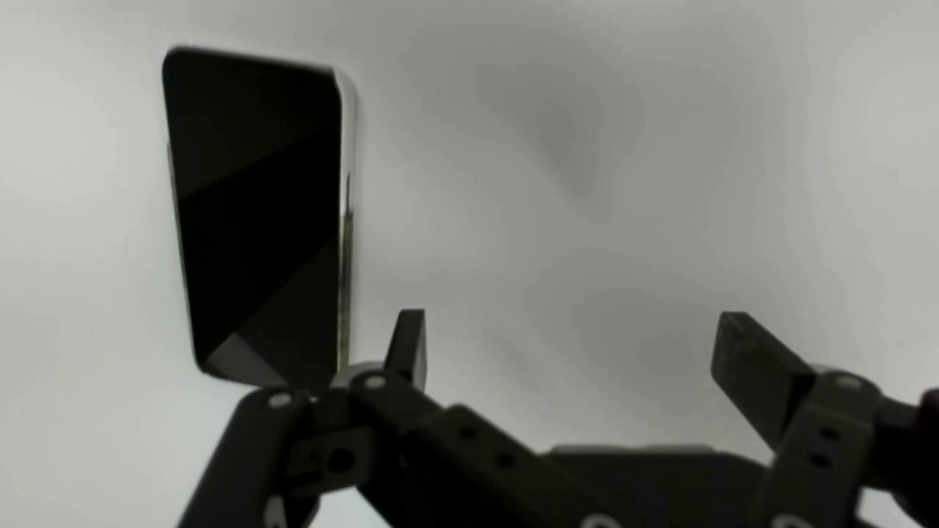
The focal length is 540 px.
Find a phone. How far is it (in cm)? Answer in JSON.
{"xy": [259, 111], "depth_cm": 20.8}
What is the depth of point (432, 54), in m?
0.20
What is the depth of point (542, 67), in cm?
19.1
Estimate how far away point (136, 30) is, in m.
0.21
